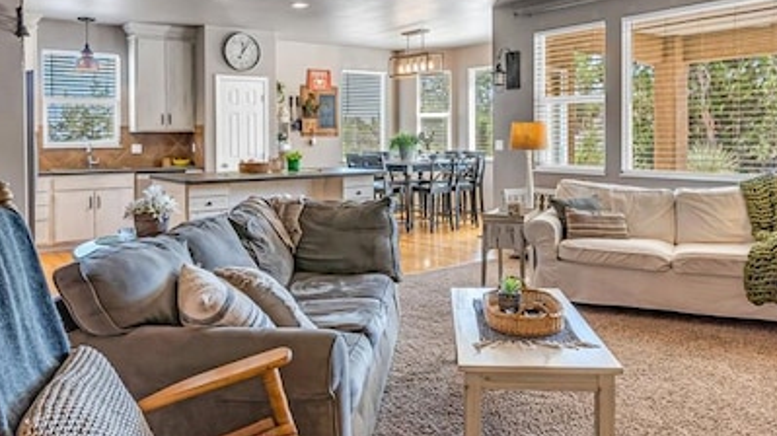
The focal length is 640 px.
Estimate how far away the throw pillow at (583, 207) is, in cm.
468.0
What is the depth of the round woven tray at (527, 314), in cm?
255.9
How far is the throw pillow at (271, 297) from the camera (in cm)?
222.5
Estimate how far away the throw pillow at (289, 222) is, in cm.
361.1
